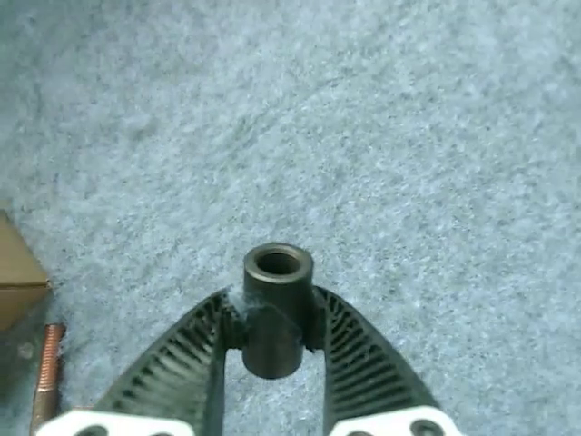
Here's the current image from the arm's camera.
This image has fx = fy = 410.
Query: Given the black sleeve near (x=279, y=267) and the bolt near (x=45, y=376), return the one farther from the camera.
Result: The bolt
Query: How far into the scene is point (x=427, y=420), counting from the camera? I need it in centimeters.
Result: 7.6 centimeters
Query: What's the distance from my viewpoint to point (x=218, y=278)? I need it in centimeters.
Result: 18.9 centimeters
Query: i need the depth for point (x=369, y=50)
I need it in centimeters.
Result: 18.9 centimeters
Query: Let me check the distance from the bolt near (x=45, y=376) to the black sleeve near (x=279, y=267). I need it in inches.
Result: 5.8 inches
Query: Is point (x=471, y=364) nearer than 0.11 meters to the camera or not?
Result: No
